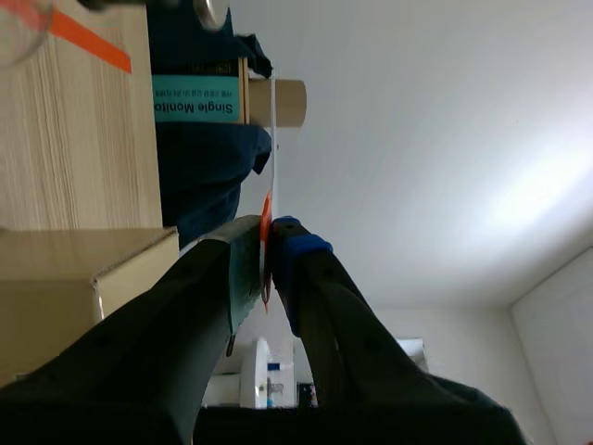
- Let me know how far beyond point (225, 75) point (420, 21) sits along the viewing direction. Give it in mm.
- Approx. 381 mm
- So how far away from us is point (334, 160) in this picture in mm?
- Approx. 1303 mm
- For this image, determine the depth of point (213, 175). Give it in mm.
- Approx. 541 mm
